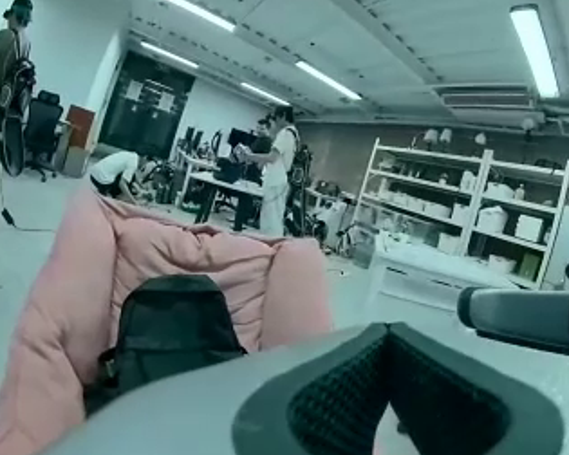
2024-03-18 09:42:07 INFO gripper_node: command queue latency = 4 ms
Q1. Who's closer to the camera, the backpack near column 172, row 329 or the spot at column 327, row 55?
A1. the backpack near column 172, row 329

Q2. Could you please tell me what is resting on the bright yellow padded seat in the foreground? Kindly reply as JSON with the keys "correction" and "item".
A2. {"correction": "The padded seat is pink, not bright yellow.", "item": "black backpack"}

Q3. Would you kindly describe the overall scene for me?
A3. This looks like an indoor workshop or lab with a few people in it, some of them around a table covered with equipment. Open shelving holding assorted items stands on the right, and a padded seat is in the foreground. The picture is tilted and has a greenish tint.

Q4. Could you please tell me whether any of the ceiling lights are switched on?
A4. Yes, several of the long ceiling lights are glowing.

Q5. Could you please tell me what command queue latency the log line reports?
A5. The log line reports a command queue latency of 4 ms.

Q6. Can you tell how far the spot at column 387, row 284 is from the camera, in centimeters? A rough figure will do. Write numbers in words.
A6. one hundred thirty-eight centimetres

